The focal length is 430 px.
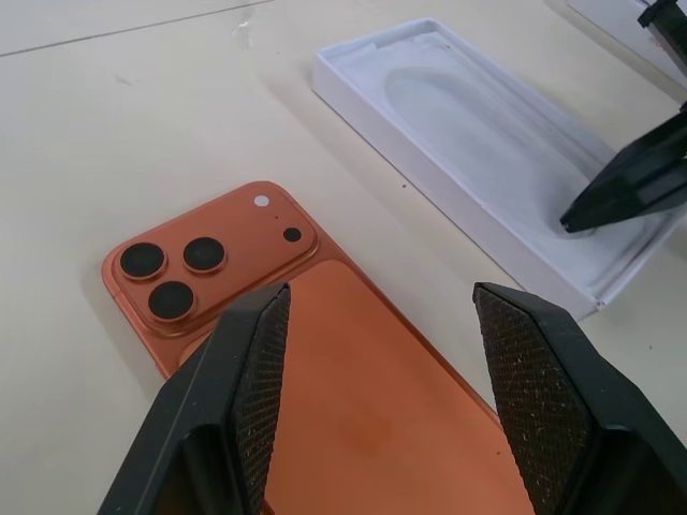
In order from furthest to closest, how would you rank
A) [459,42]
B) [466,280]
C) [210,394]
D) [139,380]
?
[459,42]
[466,280]
[139,380]
[210,394]

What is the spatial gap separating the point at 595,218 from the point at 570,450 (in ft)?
0.502

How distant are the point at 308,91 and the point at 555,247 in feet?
0.491

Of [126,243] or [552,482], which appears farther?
[126,243]

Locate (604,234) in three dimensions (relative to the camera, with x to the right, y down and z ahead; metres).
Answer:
(0.129, -0.012, 0.207)

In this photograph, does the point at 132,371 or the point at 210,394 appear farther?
the point at 132,371

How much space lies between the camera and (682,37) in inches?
7.08

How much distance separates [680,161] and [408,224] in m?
0.112

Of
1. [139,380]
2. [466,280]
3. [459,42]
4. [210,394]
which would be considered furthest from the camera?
[459,42]

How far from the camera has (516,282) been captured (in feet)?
0.626

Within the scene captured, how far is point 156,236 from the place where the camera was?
15.1 centimetres

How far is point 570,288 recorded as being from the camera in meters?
0.171

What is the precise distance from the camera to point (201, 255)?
0.149m

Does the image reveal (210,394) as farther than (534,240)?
No

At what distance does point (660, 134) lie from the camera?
0.175 m

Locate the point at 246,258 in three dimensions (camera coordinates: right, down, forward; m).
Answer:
(-0.035, 0.000, 0.154)

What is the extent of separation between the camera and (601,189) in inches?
7.15

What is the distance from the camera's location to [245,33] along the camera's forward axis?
0.809 feet

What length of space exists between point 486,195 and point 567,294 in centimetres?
6.3

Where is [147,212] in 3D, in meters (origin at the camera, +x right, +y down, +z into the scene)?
(-0.077, -0.018, 0.165)

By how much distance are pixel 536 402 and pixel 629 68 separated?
1.238ft

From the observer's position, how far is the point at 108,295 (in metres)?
0.145
